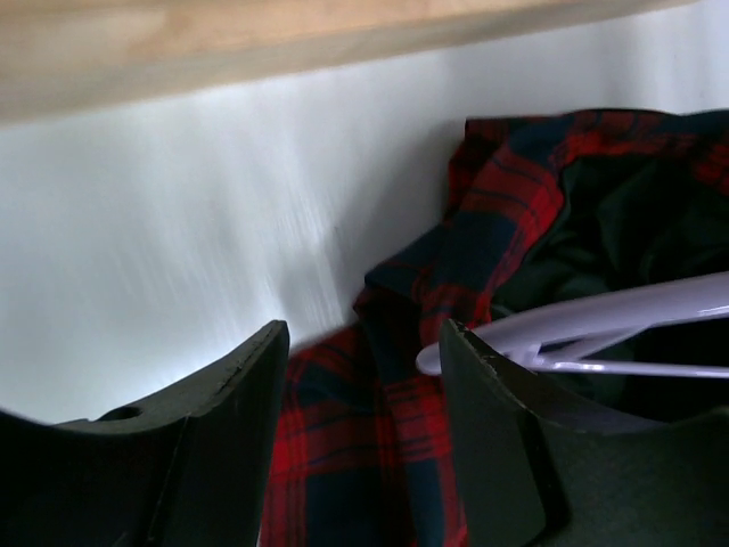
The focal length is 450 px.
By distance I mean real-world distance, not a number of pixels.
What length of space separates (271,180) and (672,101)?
403mm

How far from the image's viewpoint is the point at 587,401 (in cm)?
8.2

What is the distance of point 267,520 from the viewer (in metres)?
0.23

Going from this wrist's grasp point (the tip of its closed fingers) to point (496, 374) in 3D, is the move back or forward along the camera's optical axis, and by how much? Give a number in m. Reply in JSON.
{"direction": "back", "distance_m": 0.052}

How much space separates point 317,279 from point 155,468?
193mm

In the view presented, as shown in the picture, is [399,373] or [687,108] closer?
[399,373]

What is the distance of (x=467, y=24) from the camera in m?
0.26

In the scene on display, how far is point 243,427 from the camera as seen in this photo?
0.10 metres

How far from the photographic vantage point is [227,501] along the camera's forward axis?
87 mm

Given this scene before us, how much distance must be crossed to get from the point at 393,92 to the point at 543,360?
7.10 inches

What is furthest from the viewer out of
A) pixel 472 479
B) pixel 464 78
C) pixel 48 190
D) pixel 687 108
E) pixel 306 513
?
pixel 687 108

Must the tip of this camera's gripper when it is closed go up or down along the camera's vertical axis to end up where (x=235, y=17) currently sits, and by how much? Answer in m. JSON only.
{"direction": "up", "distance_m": 0.112}

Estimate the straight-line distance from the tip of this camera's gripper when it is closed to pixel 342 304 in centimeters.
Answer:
10.9

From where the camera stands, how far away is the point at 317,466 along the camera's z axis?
9.24 inches

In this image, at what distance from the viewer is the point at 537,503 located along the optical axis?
67 millimetres

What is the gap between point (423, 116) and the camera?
0.28 meters

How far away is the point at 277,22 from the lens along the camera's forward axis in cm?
18.6

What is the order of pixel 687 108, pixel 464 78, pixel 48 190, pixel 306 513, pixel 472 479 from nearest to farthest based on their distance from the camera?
pixel 472 479 → pixel 48 190 → pixel 306 513 → pixel 464 78 → pixel 687 108

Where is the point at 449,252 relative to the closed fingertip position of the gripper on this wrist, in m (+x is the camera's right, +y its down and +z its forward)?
(0.038, -0.025, 0.051)

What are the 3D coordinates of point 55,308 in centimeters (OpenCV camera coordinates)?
(-13.3, 1.7, 19.1)

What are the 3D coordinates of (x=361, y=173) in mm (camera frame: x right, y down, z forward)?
(-4, -55, 262)

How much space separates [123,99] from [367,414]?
0.19 metres

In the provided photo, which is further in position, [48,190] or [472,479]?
[48,190]

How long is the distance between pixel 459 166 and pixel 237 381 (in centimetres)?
22.9

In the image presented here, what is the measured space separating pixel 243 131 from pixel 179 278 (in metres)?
0.08

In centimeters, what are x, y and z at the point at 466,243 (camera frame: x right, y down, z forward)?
(4.4, -1.1, 20.0)

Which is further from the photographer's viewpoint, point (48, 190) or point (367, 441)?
point (367, 441)
